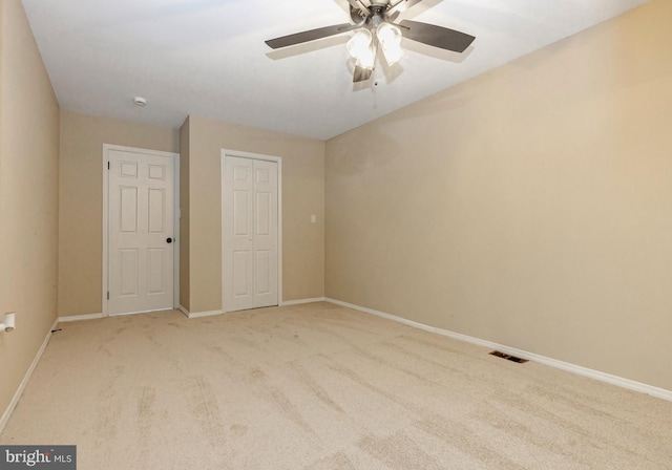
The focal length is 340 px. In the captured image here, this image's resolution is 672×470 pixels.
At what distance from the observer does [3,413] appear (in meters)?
1.74

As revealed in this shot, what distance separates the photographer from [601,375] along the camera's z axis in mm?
2328

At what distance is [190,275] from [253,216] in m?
1.12

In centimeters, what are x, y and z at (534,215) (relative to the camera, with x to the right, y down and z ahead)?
(159, -16, 269)

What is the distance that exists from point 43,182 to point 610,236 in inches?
176

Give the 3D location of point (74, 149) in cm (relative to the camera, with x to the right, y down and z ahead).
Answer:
(-308, -101, 395)

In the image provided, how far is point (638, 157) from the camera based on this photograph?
7.13 ft

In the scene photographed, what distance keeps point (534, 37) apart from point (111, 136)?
180 inches

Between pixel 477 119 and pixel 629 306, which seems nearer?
pixel 629 306

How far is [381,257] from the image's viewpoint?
13.6 ft

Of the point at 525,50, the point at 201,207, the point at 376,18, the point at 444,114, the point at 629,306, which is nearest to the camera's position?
the point at 376,18

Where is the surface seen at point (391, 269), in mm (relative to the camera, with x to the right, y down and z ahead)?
(656, 406, 3998)

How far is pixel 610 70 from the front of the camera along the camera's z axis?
2.29 metres

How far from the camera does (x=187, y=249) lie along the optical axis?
163 inches

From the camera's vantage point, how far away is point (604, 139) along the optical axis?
2.32m

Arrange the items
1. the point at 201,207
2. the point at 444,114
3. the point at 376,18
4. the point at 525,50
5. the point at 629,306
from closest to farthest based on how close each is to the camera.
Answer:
the point at 376,18 → the point at 629,306 → the point at 525,50 → the point at 444,114 → the point at 201,207

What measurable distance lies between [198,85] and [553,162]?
3.21 metres

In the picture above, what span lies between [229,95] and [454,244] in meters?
2.76

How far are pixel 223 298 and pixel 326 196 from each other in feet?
6.84

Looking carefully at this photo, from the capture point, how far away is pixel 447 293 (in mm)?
3342

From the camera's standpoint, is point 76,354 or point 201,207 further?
point 201,207

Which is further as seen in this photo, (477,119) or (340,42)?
(477,119)

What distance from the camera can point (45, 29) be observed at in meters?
2.39
